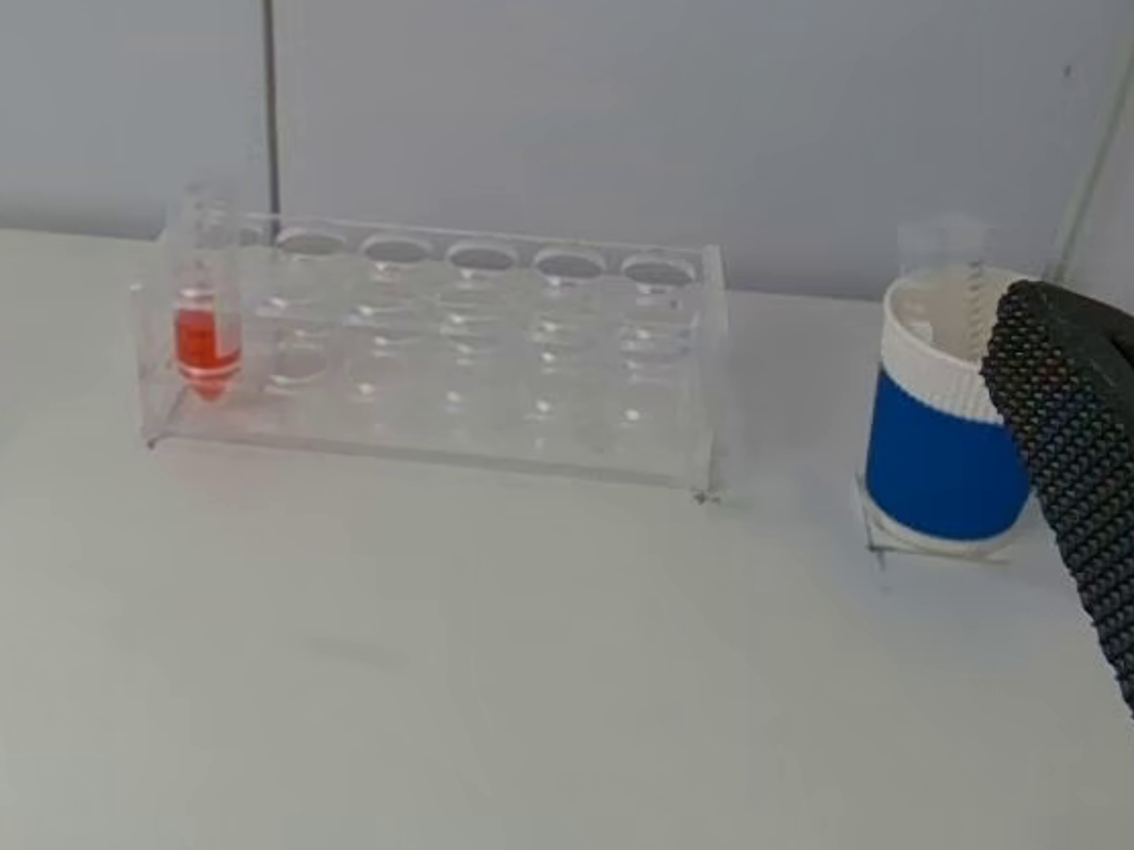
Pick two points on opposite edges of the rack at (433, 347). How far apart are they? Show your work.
Real size ≈ 25.4 cm
Edge pixels: (133, 314), (724, 373)
Size in pixels = √((724 - 133)² + (373 - 314)²) = 594 px
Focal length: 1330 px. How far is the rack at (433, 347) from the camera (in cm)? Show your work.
Depth = focal length × real size / size in pixels = 1330 × 25.4 / 594 = 56.9 cm
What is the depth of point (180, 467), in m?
0.551
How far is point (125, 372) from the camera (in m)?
0.609
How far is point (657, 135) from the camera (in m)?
0.656
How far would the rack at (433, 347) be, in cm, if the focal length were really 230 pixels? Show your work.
Depth = focal length × real size / size in pixels = 230 × 25.4 / 594 = 9.8 cm
